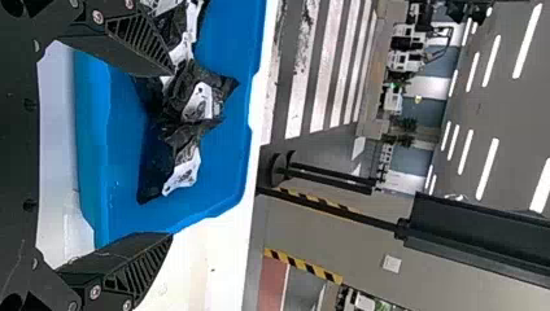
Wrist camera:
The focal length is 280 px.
1. quick check: the surface at (188, 66) or the surface at (432, 271) closer to cam? Return JSON.
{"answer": "surface at (188, 66)"}
2. Tell me the depth offset from the surface at (219, 103) to the surface at (422, 125). [m] Return JSON.
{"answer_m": 10.14}
3. which of the surface at (238, 22) and the black packets seen at (178, 122) does the camera see from farther away
Return JSON.
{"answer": "surface at (238, 22)"}
4. I'm trying to figure out if the surface at (310, 43) or the surface at (511, 123) is closer to the camera. Which? Return JSON.
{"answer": "surface at (310, 43)"}
5. From the surface at (511, 123), how far is the black packets seen at (178, 122) (m)? Return JSON.
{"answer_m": 6.08}
6. How far is it from the surface at (219, 103) over to the surface at (422, 125) (m)? Return JSON.
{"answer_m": 11.63}
